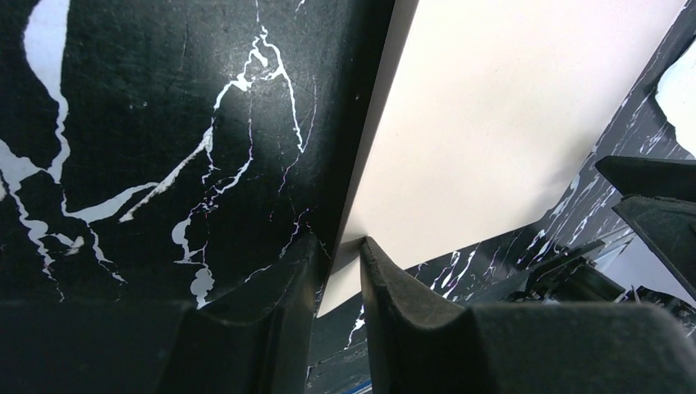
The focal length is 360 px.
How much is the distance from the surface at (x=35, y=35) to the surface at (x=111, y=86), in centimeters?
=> about 1.5 centimeters
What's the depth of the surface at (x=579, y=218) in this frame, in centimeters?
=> about 37.4 centimeters
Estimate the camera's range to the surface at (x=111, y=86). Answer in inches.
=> about 3.2 inches
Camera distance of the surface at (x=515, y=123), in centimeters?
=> about 18.3 centimeters
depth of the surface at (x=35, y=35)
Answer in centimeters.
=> about 7.0 centimeters
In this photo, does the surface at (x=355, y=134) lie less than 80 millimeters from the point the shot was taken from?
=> no
